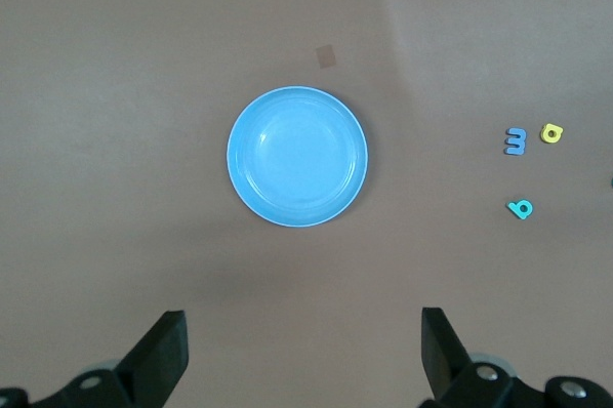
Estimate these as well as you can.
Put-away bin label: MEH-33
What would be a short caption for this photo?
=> Tabletop seen between gripper fingers
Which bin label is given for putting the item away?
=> The item goes in the bin labelled MEH-33.
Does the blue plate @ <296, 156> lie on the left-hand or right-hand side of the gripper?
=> left
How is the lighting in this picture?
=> Soft and fairly even
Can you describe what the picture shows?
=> A blue plate and a few small colourful number- or letter-shaped pieces lie on a plain greyish-brown surface, with two black gripper fingers at the bottom.
